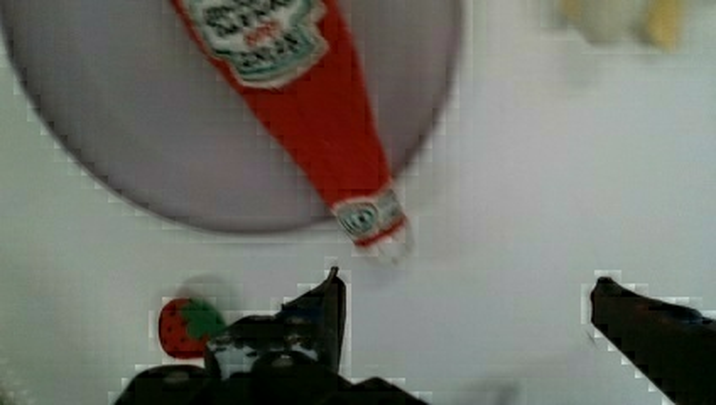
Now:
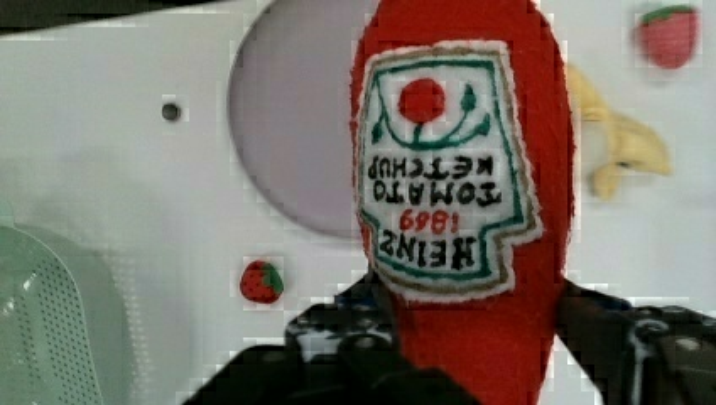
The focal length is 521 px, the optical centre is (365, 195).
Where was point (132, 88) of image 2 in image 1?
[45, 213]
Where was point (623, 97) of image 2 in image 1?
out of view
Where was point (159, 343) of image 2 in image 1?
out of view
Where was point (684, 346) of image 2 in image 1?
on the gripper
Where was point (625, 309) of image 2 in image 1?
on the gripper
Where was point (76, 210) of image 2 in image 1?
out of view
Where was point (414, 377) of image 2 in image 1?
on the gripper
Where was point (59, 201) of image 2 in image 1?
out of view
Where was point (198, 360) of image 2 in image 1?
out of view
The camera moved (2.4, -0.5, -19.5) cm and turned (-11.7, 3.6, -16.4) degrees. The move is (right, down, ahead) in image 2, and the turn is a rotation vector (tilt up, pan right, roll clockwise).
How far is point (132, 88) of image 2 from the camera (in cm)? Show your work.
Same point in image 1: (45, 213)
Lens distortion: small
Corrected for the turn = (45, 213) rotated by (11.7, -3.6, 16.4) degrees = (11, 2)
Shift in x = 11 - 132 = -121 px
Pixels from centre = 11 - 365 = -354 px
Depth = (focal length × move right - pixels from centre × move ahead) / shift = (521 × 2.4 - (-354) × (-19.5)) / (-121) = (1250.4 - 6903) / (-121) = -5652.6 / (-121) = 46.7 cm
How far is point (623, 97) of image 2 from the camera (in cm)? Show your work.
Same point in image 1: out of view, so can't triangulate
Estimated depth ≈ 47.1 cm
